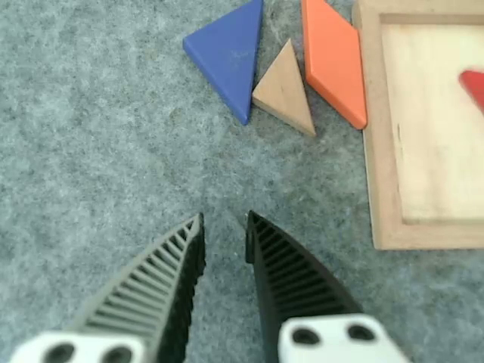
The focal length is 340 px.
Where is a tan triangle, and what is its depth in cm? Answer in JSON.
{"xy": [286, 91], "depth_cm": 15.6}
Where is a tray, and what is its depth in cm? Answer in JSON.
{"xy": [370, 151], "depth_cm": 15.5}
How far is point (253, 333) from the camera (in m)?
0.141
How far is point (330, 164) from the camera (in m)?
0.157
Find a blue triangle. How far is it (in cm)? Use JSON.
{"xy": [227, 53], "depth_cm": 15.8}
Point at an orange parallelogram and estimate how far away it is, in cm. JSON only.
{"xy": [333, 60], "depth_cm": 15.5}
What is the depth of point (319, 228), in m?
0.151
